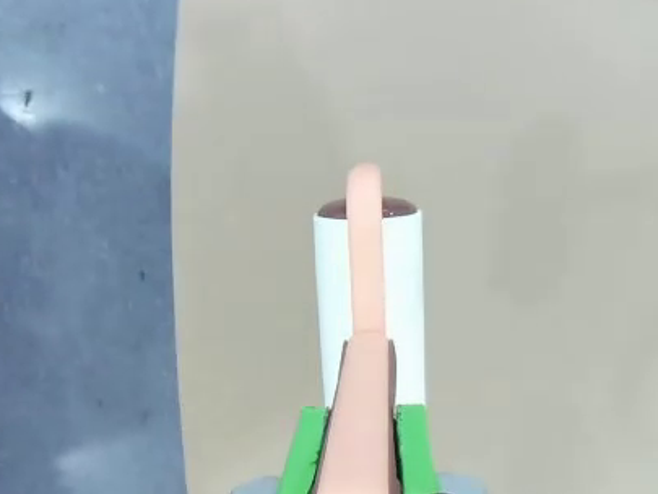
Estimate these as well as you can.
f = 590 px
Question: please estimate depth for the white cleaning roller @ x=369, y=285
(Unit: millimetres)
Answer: approximately 187 mm

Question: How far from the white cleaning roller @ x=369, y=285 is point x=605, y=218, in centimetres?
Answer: approximately 33.1 cm

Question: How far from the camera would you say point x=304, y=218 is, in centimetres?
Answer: approximately 41.7 cm

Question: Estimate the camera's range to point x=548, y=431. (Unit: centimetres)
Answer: approximately 41.6 cm

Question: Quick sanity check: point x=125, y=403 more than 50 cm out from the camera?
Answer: yes

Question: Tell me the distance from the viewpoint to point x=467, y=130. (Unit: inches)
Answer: approximately 17.2 in

